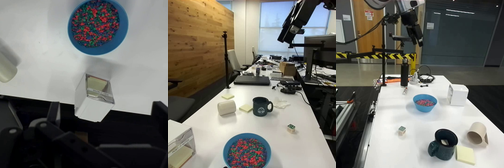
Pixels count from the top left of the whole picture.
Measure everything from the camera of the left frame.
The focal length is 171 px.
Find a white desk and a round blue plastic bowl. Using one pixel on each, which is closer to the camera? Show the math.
White desk: pixel (40, 70), depth: about 68.3 cm
Round blue plastic bowl: pixel (96, 50), depth: about 57.9 cm
Depths: 57.9 < 68.3
Answer: round blue plastic bowl
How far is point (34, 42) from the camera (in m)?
0.60
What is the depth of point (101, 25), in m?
0.53
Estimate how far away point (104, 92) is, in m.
0.63
